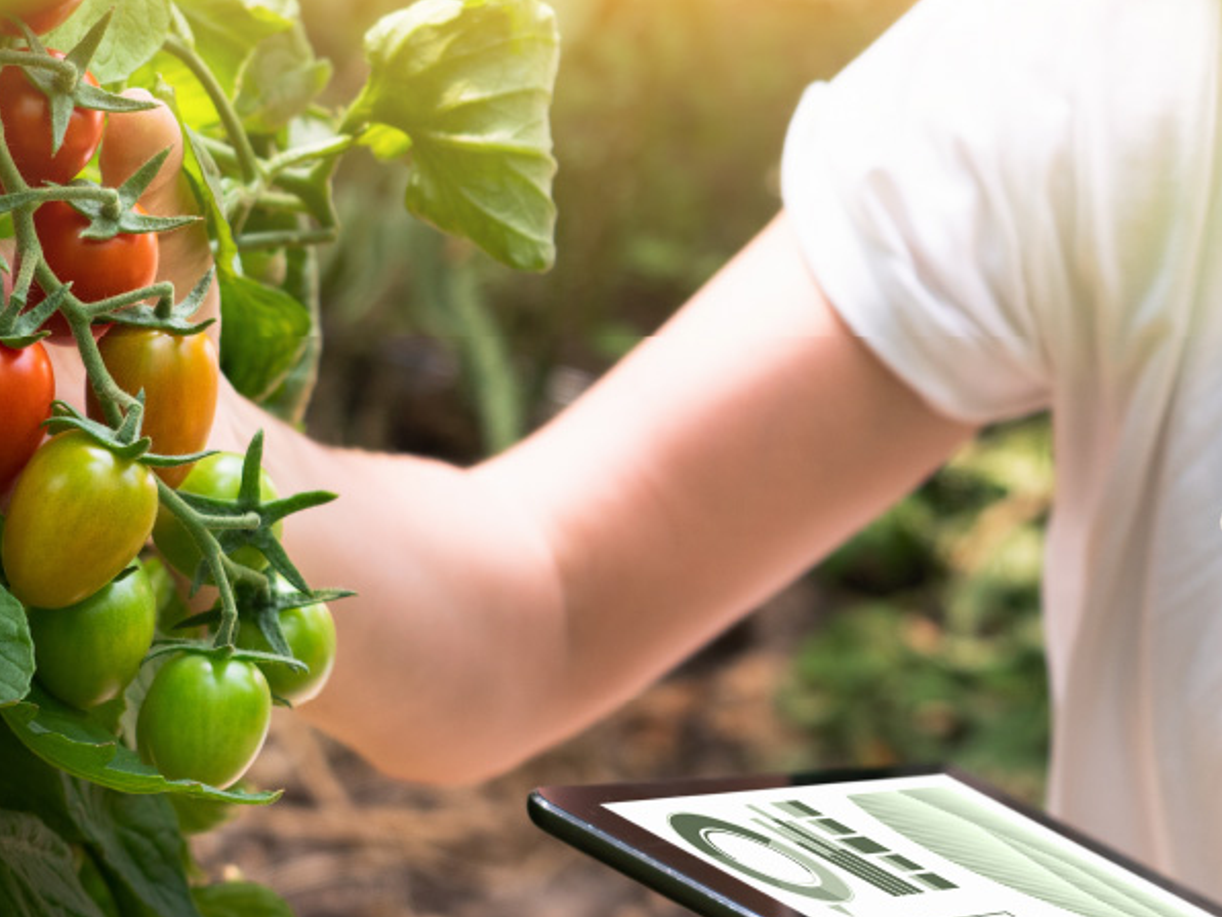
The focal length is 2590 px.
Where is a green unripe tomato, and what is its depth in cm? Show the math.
Pixel: (74, 522)
Edge pixels: (27, 602), (113, 454)
Size in pixels = sqrt((113 - 27)^2 + (602 - 454)^2) = 171 px
Physical size: about 3.8 cm
Distance from the camera = focal length * physical size / size in pixels = 2590 * 3.8 / 171 = 57.6 cm
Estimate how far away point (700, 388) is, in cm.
111.4
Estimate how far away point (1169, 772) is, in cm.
107.9
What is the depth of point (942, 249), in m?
1.074
